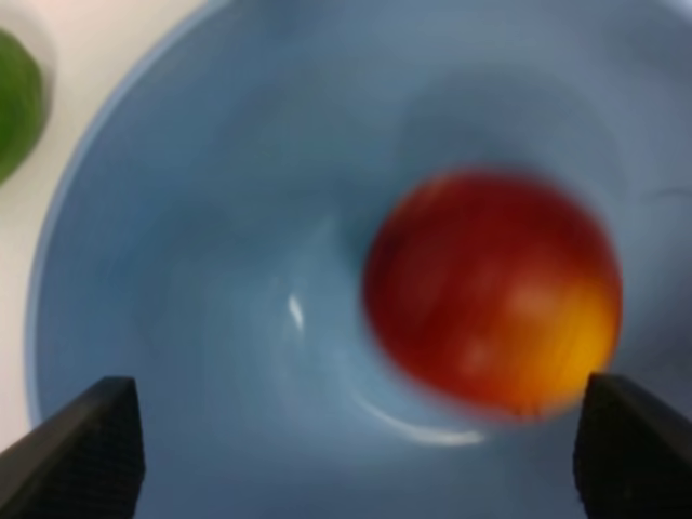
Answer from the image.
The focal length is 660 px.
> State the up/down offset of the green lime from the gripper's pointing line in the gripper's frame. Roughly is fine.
4 cm up relative to the gripper axis.
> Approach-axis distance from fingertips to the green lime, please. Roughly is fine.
14 cm forward.
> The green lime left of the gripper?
yep
